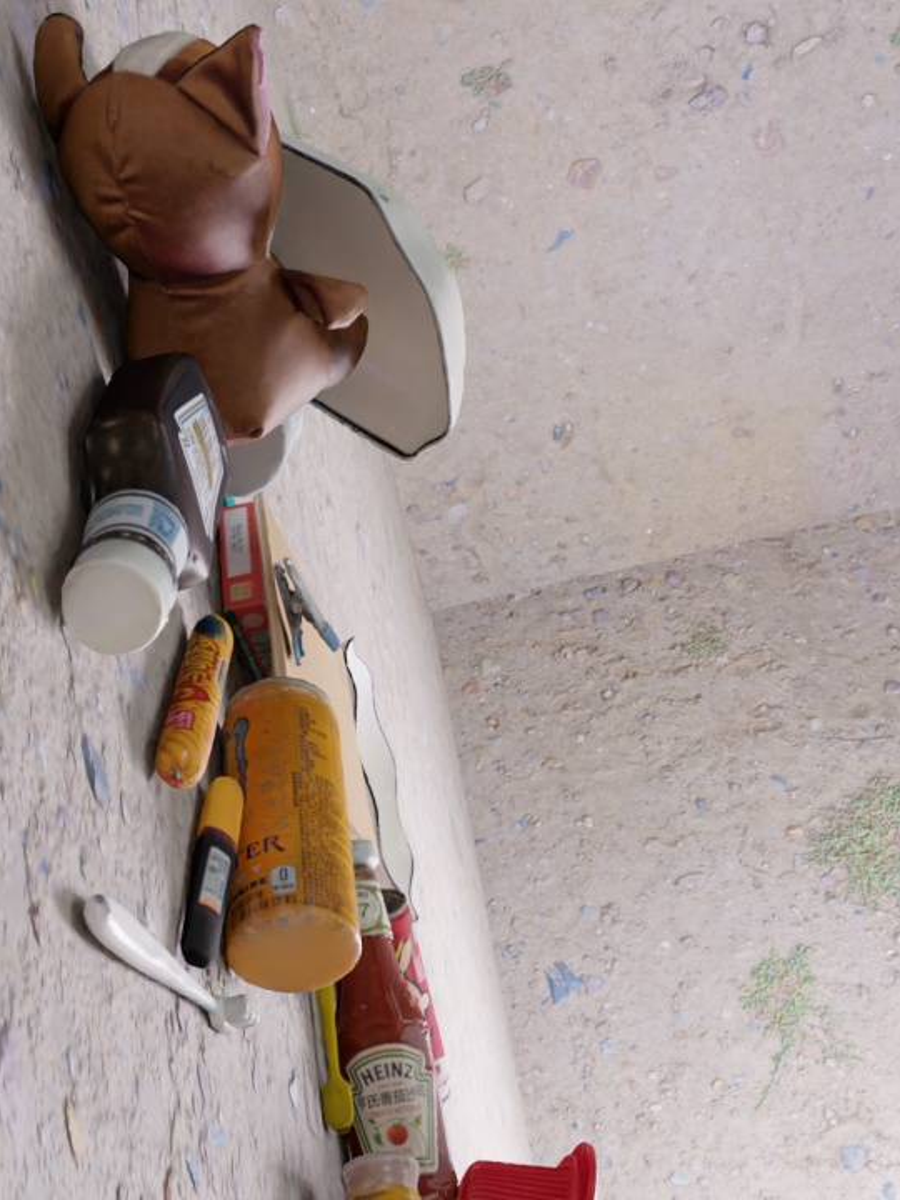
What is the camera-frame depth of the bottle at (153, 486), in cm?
59.6
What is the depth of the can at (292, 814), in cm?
69.8
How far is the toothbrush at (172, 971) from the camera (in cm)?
53.8
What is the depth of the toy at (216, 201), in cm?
68.6
